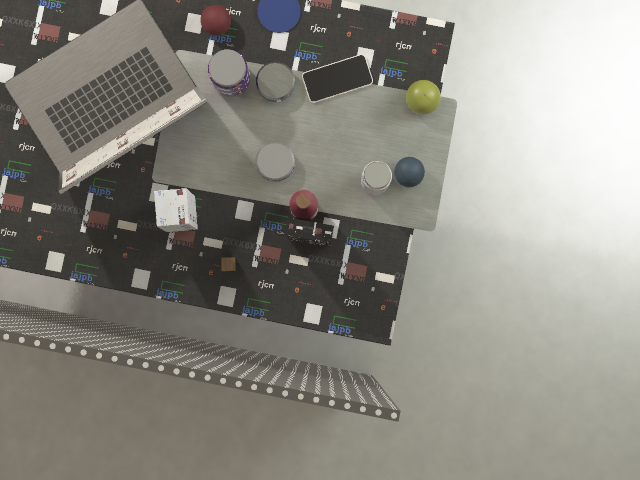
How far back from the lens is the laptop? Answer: Approx. 3.19 m
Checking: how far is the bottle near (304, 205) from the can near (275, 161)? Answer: Approx. 0.23 m
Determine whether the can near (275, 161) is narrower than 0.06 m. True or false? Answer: False
